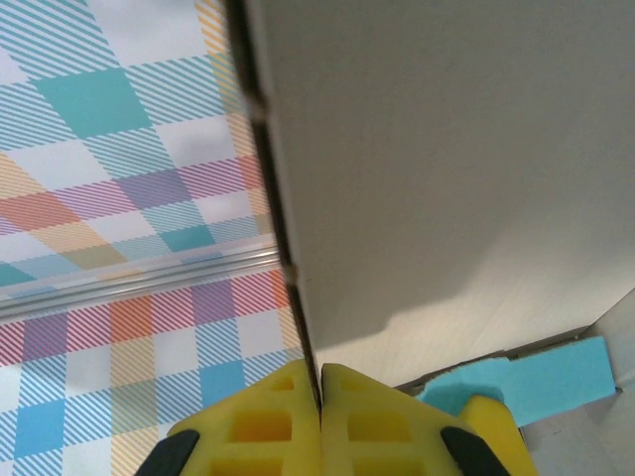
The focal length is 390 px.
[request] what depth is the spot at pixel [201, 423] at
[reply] That's 2.6 in.
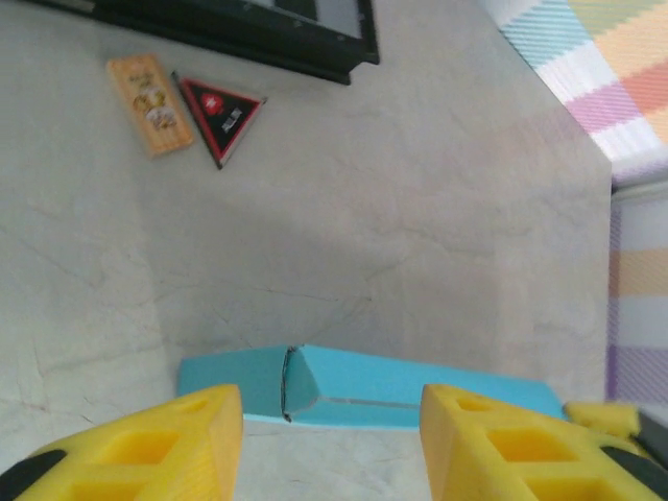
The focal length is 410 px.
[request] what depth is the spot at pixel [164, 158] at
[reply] That's 10.5 in.
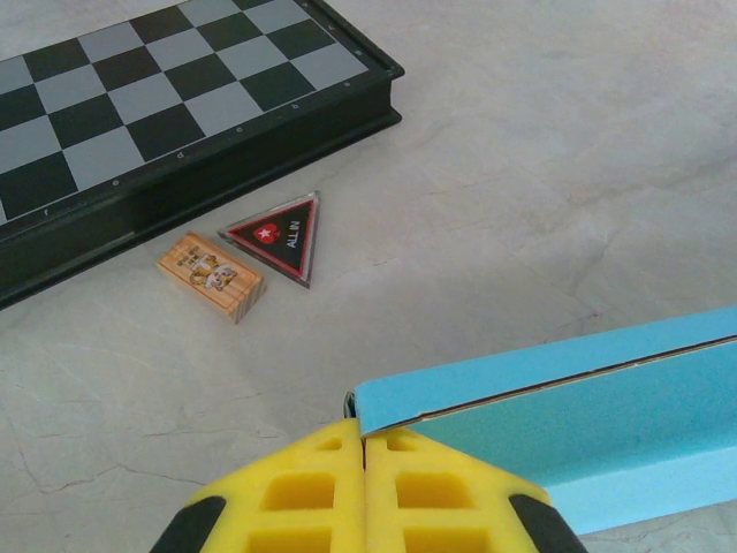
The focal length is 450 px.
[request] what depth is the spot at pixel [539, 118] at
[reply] That's 13.4 in.
